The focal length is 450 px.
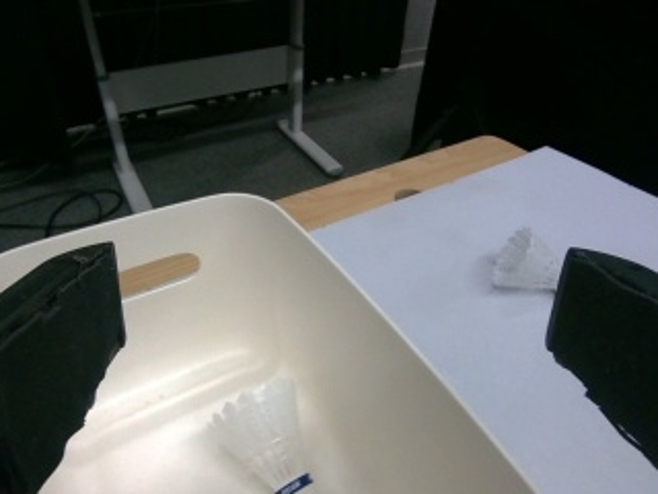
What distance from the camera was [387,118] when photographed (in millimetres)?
2265

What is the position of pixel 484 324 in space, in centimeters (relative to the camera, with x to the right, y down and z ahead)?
(13.9, 6.9, 41.3)

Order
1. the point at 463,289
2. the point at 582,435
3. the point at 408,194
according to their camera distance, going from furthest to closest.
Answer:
the point at 408,194 > the point at 463,289 > the point at 582,435

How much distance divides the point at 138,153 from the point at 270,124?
62.6cm

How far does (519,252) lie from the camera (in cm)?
45.7

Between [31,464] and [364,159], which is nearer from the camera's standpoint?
[31,464]

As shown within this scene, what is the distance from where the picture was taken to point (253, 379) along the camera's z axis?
13.57 inches

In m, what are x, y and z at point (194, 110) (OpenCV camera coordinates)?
(-0.684, -0.694, 2.208)

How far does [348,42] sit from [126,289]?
7.768 ft

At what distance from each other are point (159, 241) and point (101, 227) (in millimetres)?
37

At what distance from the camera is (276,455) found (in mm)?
297

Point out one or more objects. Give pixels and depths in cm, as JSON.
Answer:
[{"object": "bin", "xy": [352, 340], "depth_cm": 24.7}]

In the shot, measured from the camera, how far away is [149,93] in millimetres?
1618

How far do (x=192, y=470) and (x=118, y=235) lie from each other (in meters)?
0.162

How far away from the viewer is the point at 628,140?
3.884ft

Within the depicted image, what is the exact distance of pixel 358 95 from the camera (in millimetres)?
2461

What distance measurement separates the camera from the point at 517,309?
16.98 inches

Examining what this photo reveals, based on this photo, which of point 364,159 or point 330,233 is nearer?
point 330,233
